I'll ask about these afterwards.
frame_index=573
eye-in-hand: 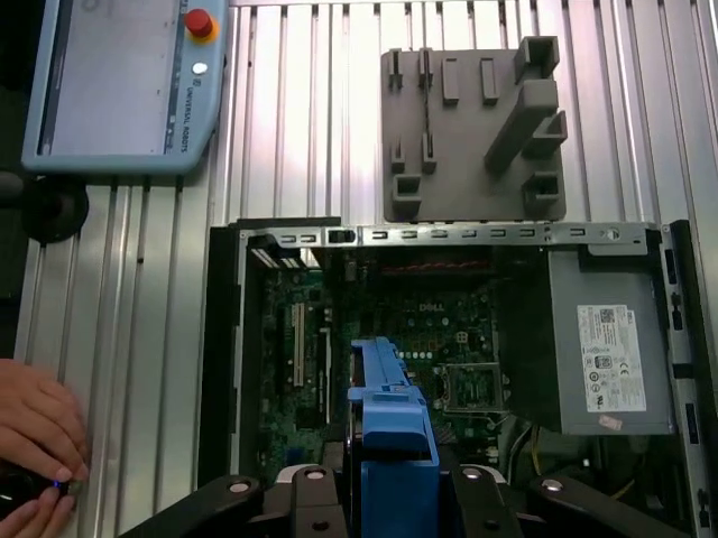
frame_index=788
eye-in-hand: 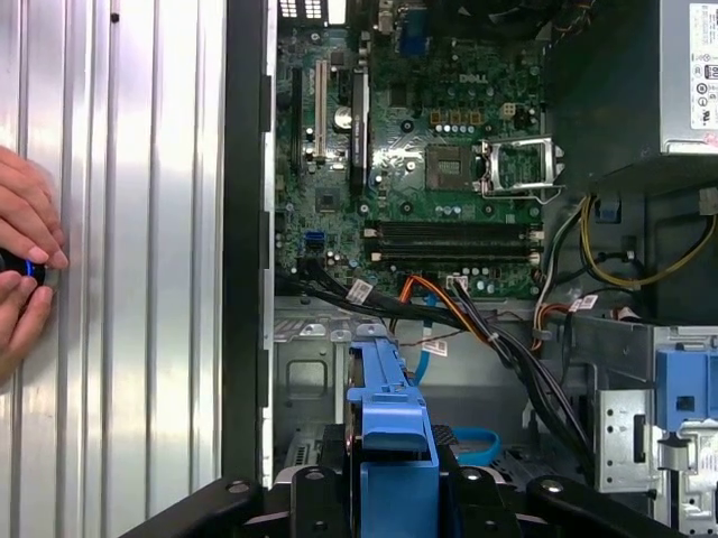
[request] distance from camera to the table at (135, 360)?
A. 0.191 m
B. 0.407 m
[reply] B
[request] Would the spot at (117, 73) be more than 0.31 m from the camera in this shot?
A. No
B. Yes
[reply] B
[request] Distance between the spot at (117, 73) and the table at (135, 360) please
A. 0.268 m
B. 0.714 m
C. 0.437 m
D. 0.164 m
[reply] A
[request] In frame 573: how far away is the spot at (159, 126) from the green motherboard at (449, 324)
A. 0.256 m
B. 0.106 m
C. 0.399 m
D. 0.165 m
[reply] C
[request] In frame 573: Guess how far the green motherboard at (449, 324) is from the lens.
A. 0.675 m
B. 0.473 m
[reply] B
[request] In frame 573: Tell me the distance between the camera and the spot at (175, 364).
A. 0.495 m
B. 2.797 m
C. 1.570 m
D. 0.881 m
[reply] A
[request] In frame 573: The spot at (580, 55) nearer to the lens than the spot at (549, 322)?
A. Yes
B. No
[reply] B
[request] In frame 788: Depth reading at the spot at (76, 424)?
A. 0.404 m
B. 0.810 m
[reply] A
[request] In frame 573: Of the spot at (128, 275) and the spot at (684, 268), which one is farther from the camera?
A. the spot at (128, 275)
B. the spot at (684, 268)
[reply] A
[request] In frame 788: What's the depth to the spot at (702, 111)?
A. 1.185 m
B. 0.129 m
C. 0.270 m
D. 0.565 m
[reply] C
